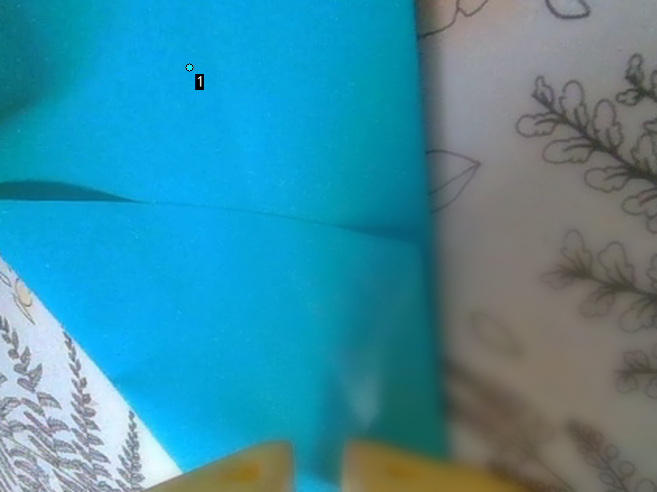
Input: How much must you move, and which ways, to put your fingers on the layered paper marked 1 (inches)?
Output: 0.8 inches left; 2.2 inches up; 0.8 inches forward
